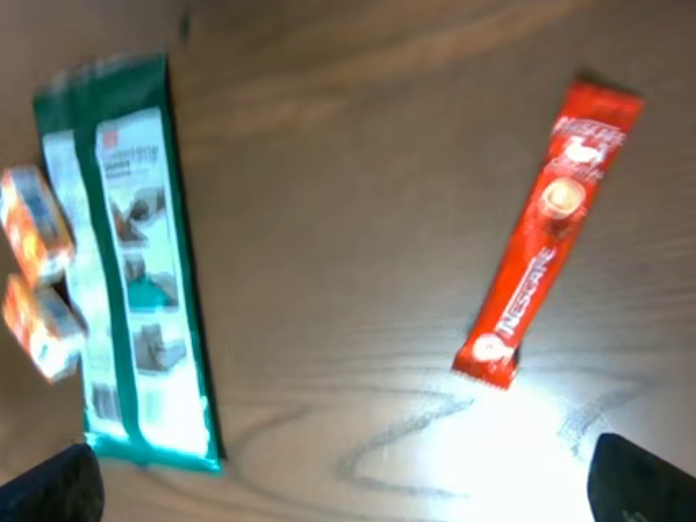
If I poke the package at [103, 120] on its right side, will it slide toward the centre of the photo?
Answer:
No.
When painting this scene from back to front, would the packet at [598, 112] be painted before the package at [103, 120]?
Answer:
No.
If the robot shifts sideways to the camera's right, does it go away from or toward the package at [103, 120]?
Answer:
Away from.
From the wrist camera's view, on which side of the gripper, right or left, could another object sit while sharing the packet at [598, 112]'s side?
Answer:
Right.
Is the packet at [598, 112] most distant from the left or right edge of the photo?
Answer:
Left.
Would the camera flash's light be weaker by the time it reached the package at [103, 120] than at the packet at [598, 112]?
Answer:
Yes.
